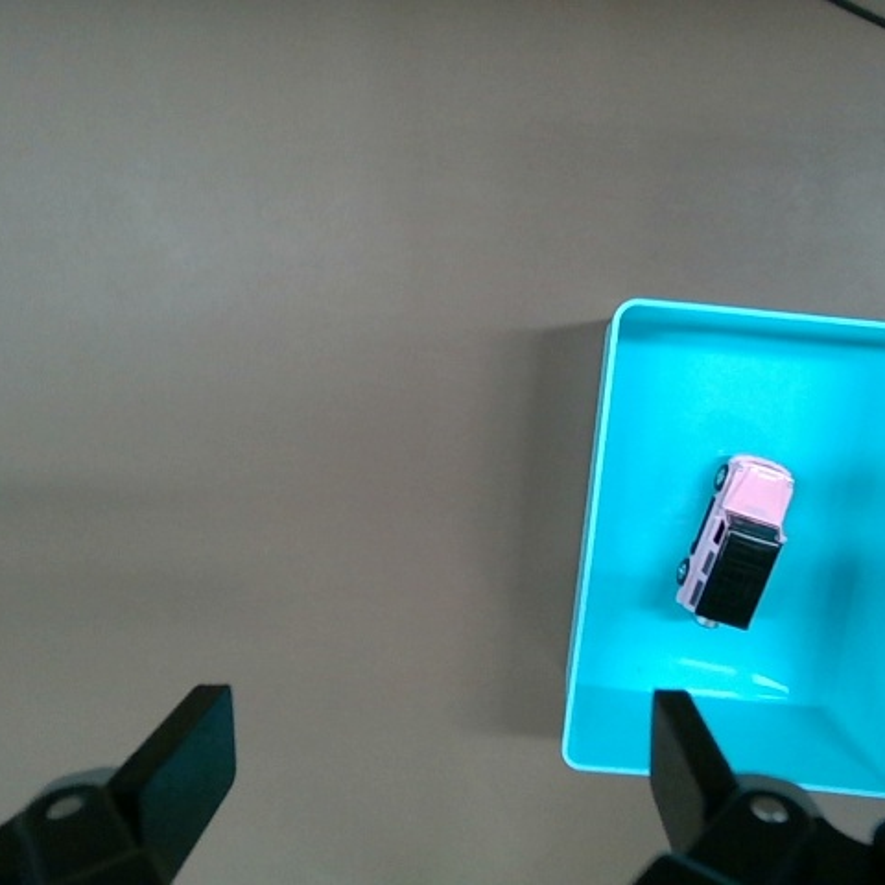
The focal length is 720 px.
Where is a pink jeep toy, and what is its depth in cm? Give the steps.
Location: (723, 576)
Endpoints: (703, 624), (768, 462)
Apparent span = √((768 - 703)² + (624 - 462)²) = 175 px
Actual span ≈ 12.9 cm
Distance = focal length · actual span / apparent span = 720 · 12.9 / 175 = 53.1 cm
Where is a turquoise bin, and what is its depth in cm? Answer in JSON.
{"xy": [871, 410], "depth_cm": 54.4}
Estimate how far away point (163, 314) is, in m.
0.55
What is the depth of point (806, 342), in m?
0.54
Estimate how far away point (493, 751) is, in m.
0.60
